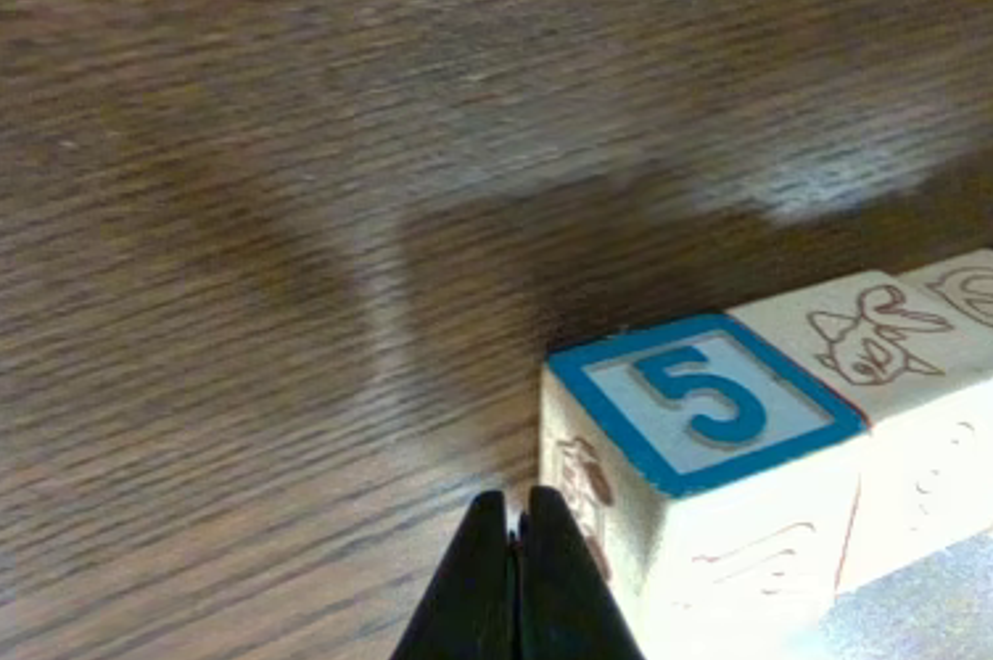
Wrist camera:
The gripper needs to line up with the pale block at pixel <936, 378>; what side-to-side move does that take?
5.4 cm right
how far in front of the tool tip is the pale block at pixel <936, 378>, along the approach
1.9 cm
